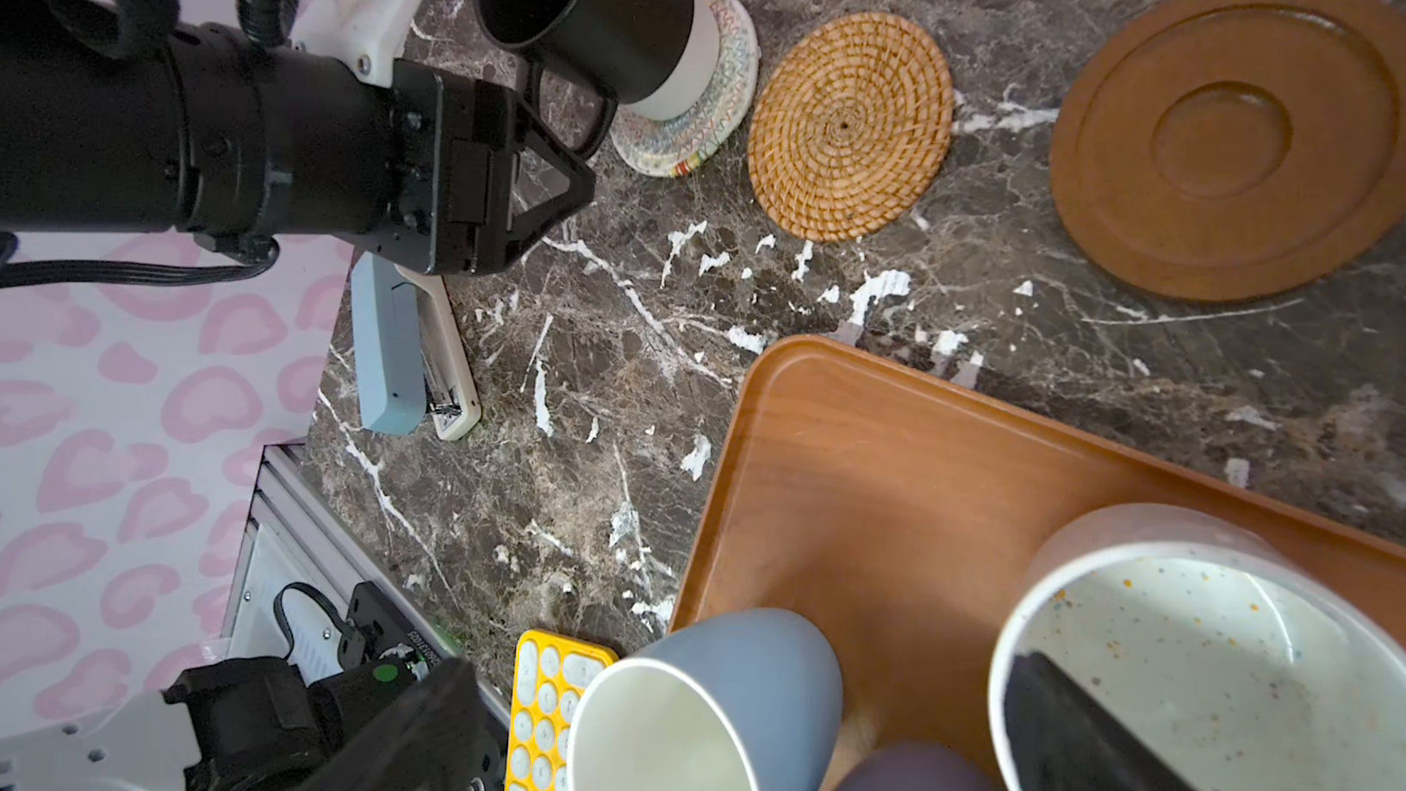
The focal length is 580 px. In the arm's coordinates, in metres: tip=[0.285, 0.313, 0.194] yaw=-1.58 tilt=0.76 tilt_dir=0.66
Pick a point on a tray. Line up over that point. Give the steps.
Tray: at (854, 482)
Going straight down, the gripper lands at: (954, 527)
Error right in the image ≈ -0.045 m
Error up in the image ≈ 0.016 m
Image right, in the arm's axes = (cos(yaw), sin(yaw)) = (cos(-1.58), sin(-1.58)) = (-0.009, -1.000)
Image up, in the arm's axes = (-sin(yaw), cos(yaw)) = (1.000, -0.009)
Move = error right * image right + error up * image up = -0.045 * (-0.009, -1.000) + 0.016 * (1.000, -0.009) = (0.016, 0.045) m
Goal = tip + move = (0.285, 0.313) + (0.016, 0.045) = (0.301, 0.358) m
Distance to move = sqrt(0.016^2 + 0.045^2) = 0.048 m
Already lined up (within 0.02 m)? 0.048 >= 0.02, so no
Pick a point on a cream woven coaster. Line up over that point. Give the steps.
Cream woven coaster: at (713, 98)
Going straight down, the gripper lands at: (954, 527)
Error right in the image ≈ -0.120 m
Error up in the image ≈ 0.211 m
Image right, in the arm's axes = (cos(yaw), sin(yaw)) = (cos(-1.58), sin(-1.58)) = (-0.009, -1.000)
Image up, in the arm's axes = (-sin(yaw), cos(yaw)) = (1.000, -0.009)
Move = error right * image right + error up * image up = -0.120 * (-0.009, -1.000) + 0.211 * (1.000, -0.009) = (0.212, 0.118) m
Goal = tip + move = (0.285, 0.313) + (0.212, 0.118) = (0.497, 0.431) m
Distance to move = sqrt(0.212^2 + 0.118^2) = 0.243 m
Already lined up (within 0.02 m)? 0.243 >= 0.02, so no
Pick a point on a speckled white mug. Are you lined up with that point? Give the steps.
Speckled white mug: at (1243, 700)
Going straight down, the gripper lands at: (954, 527)
Error right in the image ≈ 0.092 m
Error up in the image ≈ -0.045 m
Image right, in the arm's axes = (cos(yaw), sin(yaw)) = (cos(-1.58), sin(-1.58)) = (-0.009, -1.000)
Image up, in the arm's axes = (-sin(yaw), cos(yaw)) = (1.000, -0.009)
Move = error right * image right + error up * image up = 0.092 * (-0.009, -1.000) + (-0.045) * (1.000, -0.009) = (-0.046, -0.092) m
Goal = tip + move = (0.285, 0.313) + (-0.046, -0.092) = (0.239, 0.221) m
Distance to move = sqrt((-0.046)^2 + (-0.092)^2) = 0.103 m
Lined up (within 0.02 m)? 0.103 >= 0.02, so no
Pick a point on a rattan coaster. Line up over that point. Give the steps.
Rattan coaster: at (846, 127)
Going straight down, the gripper lands at: (954, 527)
Error right in the image ≈ -0.045 m
Error up in the image ≈ 0.178 m
Image right, in the arm's axes = (cos(yaw), sin(yaw)) = (cos(-1.58), sin(-1.58)) = (-0.009, -1.000)
Image up, in the arm's axes = (-sin(yaw), cos(yaw)) = (1.000, -0.009)
Move = error right * image right + error up * image up = -0.045 * (-0.009, -1.000) + 0.178 * (1.000, -0.009) = (0.178, 0.043) m
Goal = tip + move = (0.285, 0.313) + (0.178, 0.043) = (0.463, 0.356) m
Distance to move = sqrt(0.178^2 + 0.043^2) = 0.183 m
Already lined up (within 0.02 m)? 0.183 >= 0.02, so no
